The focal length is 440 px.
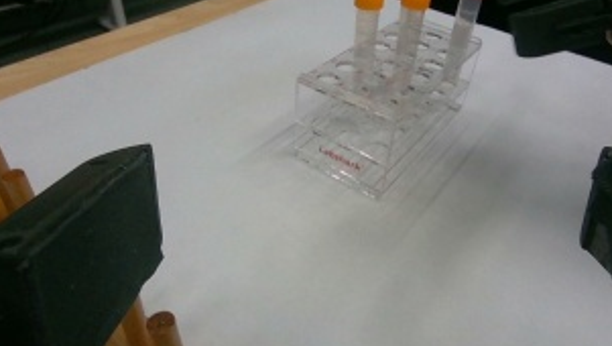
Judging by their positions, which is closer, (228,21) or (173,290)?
(173,290)

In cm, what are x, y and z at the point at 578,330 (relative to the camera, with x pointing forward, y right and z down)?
(24.7, 15.5, 9.0)

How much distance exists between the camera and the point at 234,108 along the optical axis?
1.317ft

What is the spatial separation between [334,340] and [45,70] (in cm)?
42.4

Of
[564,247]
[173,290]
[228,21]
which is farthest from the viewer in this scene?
[228,21]

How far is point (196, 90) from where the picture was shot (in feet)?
1.38

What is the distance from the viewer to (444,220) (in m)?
0.31

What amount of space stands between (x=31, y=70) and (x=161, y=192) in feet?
0.89

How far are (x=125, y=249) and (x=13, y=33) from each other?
2.12 metres

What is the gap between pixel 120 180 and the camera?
0.253 feet

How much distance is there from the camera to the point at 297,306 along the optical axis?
25.8 centimetres

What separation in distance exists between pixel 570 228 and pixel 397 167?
5.14 inches

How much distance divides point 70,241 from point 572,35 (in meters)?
0.23

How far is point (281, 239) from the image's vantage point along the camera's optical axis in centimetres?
29.3

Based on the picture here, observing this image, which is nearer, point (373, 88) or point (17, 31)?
point (373, 88)

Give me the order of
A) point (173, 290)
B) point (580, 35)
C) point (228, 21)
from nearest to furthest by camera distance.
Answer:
1. point (580, 35)
2. point (173, 290)
3. point (228, 21)

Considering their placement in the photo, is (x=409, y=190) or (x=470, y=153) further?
(x=470, y=153)

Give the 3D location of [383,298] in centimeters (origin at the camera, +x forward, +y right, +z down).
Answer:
(26.2, 4.6, 7.3)

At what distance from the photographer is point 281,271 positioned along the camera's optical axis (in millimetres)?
275

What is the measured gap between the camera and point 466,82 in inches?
15.17

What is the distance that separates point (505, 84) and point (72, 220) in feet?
1.54

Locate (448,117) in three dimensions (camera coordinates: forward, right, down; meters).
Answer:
(0.406, 0.134, -0.052)

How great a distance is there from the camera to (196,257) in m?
0.28
